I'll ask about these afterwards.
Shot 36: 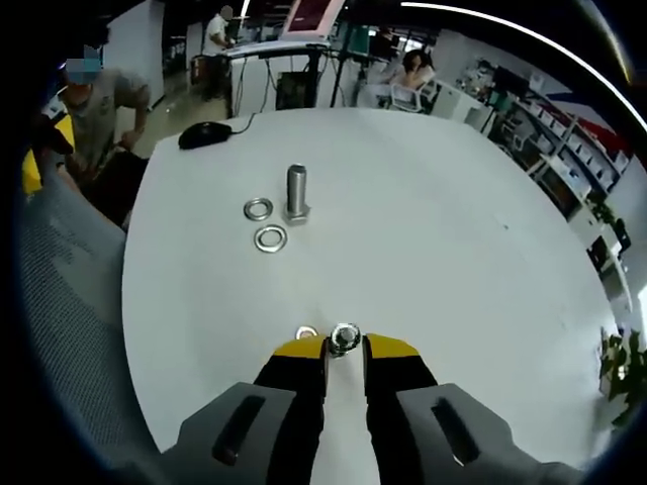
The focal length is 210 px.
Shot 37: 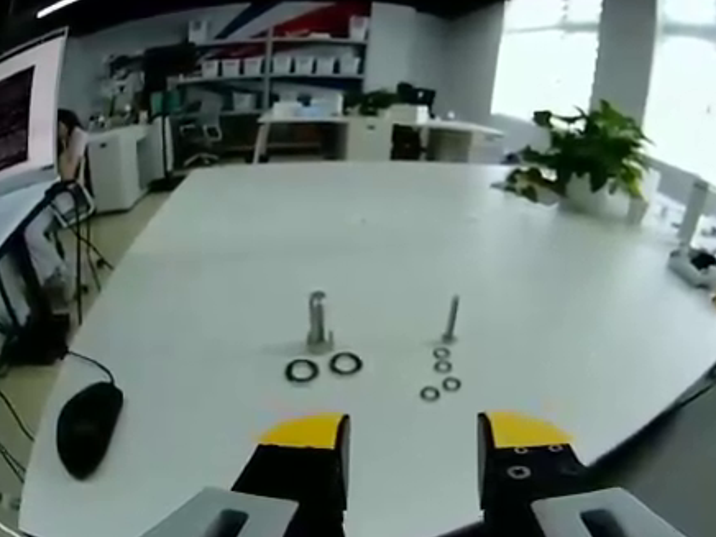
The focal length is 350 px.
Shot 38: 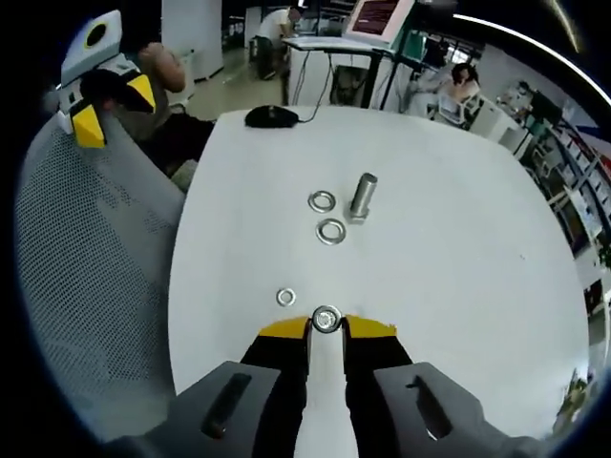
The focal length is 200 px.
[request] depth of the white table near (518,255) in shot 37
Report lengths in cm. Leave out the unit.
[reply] 61.0
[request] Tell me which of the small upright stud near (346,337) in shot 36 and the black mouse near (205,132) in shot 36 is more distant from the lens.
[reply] black mouse
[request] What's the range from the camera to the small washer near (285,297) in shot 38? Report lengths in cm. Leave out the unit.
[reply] 19.6
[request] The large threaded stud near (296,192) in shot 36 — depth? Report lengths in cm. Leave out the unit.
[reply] 20.9
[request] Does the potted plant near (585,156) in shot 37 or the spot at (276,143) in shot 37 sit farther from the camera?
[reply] spot at (276,143) in shot 37
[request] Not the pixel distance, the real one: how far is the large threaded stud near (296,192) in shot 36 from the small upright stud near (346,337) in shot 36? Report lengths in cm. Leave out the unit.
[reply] 14.7
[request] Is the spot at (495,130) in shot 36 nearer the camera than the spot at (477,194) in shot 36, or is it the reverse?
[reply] spot at (477,194) in shot 36
